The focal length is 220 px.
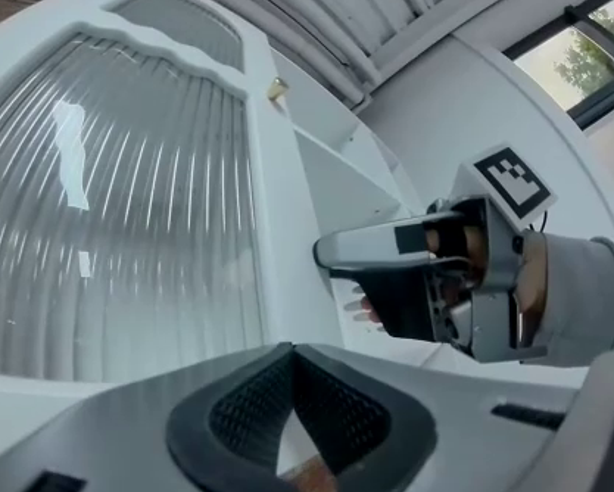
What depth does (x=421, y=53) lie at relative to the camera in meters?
1.159

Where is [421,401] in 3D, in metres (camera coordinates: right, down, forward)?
(0.035, 0.047, 0.056)

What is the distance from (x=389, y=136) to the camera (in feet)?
4.257

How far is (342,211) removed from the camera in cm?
51.6

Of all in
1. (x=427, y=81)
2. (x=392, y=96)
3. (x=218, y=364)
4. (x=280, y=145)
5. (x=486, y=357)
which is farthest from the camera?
(x=392, y=96)

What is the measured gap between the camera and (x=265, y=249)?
0.152 metres

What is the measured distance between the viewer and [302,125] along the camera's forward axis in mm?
619

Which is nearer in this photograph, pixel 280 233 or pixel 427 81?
pixel 280 233

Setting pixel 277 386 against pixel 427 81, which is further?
pixel 427 81

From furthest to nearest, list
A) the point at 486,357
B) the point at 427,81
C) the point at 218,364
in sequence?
the point at 427,81
the point at 486,357
the point at 218,364

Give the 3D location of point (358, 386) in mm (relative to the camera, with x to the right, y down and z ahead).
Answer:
(18, 48, 68)

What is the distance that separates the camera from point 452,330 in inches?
6.12

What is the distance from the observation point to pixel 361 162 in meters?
0.658

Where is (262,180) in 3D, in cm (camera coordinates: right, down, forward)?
(-3.5, -5.2, 16.9)

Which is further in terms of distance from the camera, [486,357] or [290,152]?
[290,152]

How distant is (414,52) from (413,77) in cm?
17.8

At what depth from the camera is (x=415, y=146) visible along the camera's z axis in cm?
116.4

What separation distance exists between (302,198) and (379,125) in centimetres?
148.7

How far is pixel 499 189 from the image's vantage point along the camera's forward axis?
131 mm

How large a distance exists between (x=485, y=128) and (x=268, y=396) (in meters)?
1.405

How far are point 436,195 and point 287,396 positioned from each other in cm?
123.0

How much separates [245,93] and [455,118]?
1.317 metres

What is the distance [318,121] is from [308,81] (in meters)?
0.136
